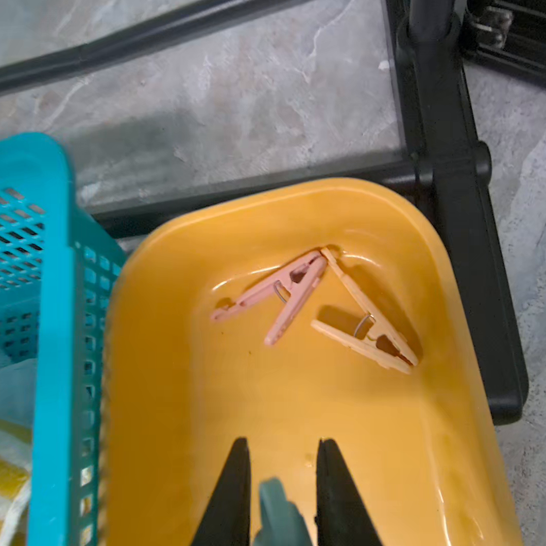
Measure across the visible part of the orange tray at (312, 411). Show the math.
Actual span ≈ 16.6 cm
Opposite edges: (105, 376), (480, 376)
Apparent span = 480 - 105 = 375 px
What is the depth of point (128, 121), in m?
0.30
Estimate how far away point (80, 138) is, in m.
0.31
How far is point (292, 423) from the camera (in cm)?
20.4
